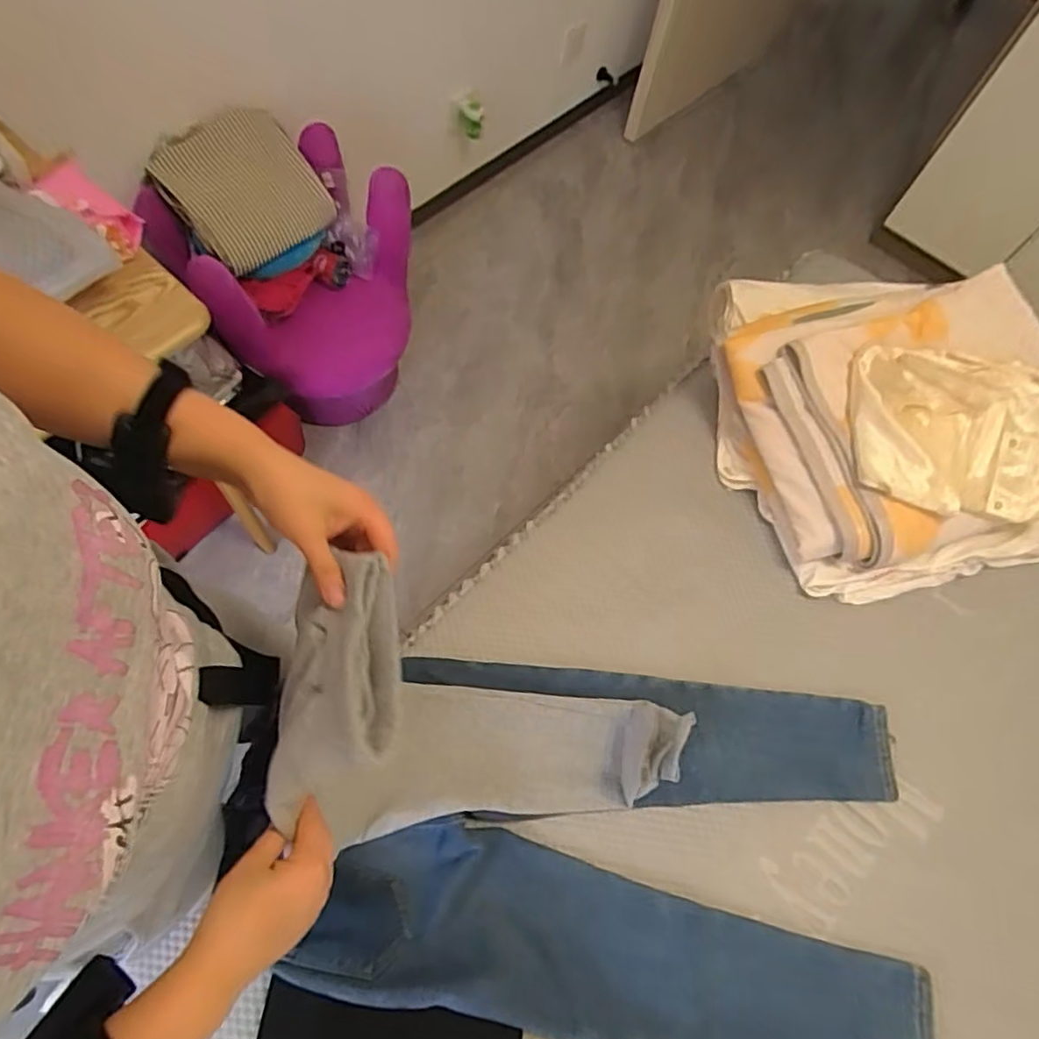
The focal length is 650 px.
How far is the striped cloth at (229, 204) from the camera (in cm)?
124.0
